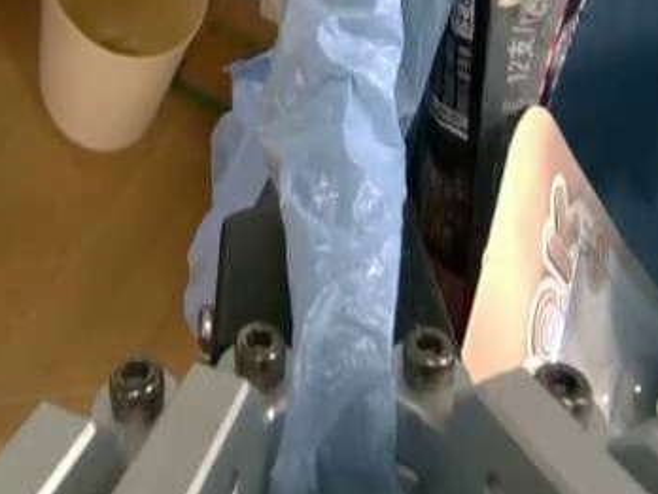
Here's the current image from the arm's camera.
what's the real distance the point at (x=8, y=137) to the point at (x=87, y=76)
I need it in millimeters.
I'd say 184 mm.
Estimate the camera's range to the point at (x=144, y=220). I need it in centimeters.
93.9 cm from the camera.
